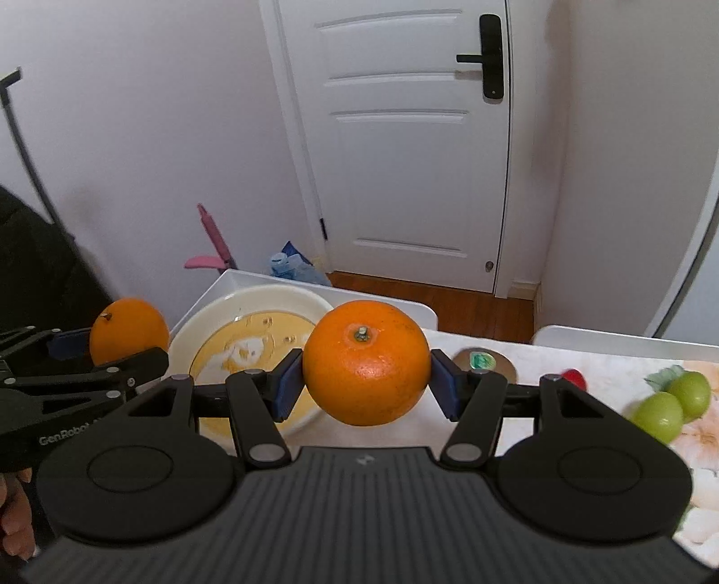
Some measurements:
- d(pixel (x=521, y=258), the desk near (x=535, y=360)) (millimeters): 1020
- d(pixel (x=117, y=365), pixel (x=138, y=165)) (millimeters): 725
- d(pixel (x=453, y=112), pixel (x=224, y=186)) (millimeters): 748
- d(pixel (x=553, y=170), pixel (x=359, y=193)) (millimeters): 720
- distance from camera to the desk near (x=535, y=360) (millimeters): 288
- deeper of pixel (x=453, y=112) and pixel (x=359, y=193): pixel (x=359, y=193)
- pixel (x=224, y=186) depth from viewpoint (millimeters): 935
